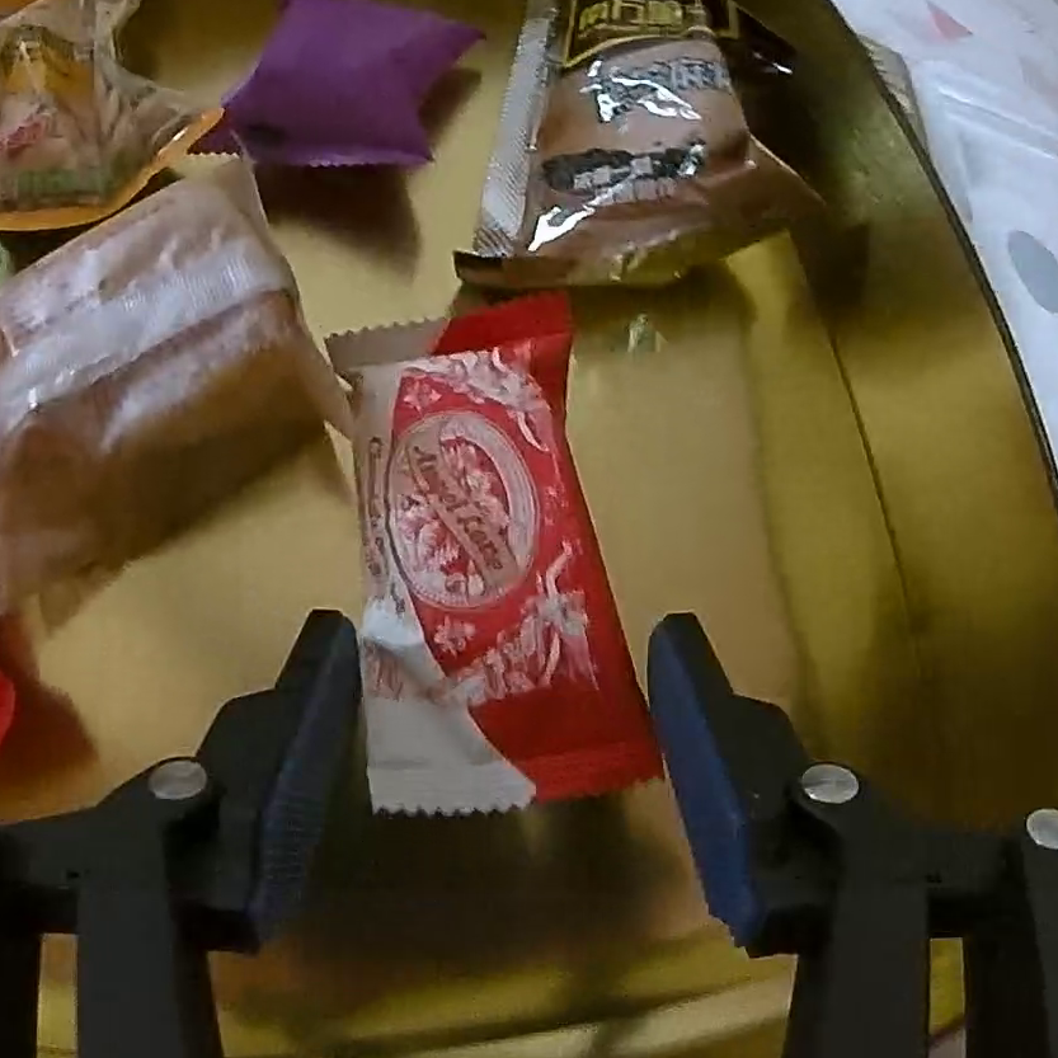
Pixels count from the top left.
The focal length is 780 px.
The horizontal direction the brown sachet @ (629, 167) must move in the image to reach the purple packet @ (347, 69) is left.
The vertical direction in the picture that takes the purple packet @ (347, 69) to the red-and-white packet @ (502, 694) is down.
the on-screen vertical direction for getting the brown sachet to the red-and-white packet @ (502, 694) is down
